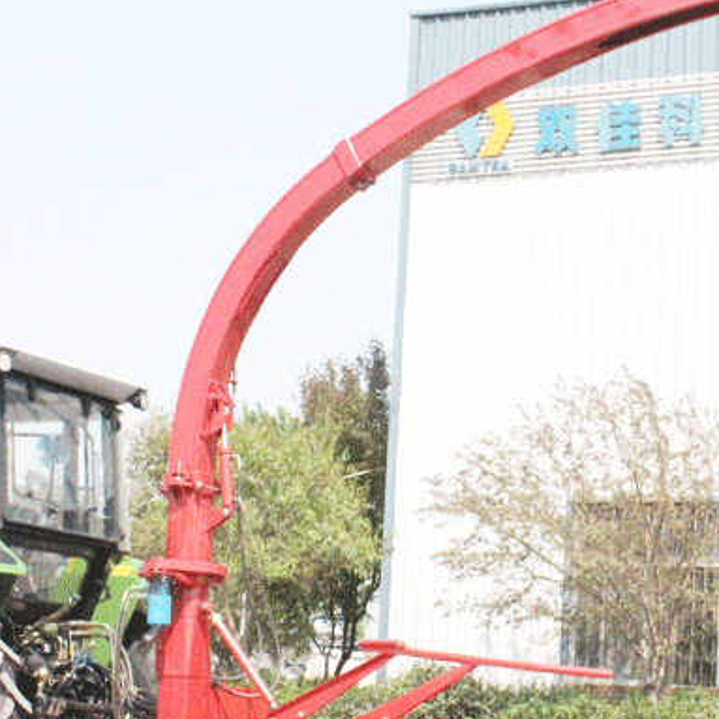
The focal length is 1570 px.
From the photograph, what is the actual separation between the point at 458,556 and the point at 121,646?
339 inches

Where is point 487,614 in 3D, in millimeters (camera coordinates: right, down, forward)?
(1425, 2849, 17446)

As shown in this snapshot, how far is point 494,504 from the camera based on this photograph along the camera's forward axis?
50.9 feet

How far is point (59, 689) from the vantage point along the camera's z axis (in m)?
7.67

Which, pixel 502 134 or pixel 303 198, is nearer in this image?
pixel 303 198

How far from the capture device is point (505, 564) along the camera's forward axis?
52.4 ft

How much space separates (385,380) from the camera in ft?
93.2

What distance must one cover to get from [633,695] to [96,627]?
22.8ft

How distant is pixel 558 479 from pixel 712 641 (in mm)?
2827

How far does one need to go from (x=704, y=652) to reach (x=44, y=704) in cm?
1078

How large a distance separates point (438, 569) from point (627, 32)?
39.7 ft

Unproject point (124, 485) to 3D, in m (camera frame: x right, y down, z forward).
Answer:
(-1.32, 0.71, 8.83)

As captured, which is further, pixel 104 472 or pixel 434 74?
pixel 434 74

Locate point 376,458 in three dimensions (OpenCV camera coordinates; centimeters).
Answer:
(29, 170, 2679)

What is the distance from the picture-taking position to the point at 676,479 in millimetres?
14730

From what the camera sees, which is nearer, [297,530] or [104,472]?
[104,472]

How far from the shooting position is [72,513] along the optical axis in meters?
8.31

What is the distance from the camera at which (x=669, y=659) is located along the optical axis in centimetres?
1539

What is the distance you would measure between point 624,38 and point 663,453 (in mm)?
8362

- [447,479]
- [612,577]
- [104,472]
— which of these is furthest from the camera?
[447,479]

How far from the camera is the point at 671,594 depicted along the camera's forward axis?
14811mm

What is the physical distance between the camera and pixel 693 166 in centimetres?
1815

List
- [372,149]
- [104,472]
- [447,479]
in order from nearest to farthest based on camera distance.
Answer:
[372,149] < [104,472] < [447,479]
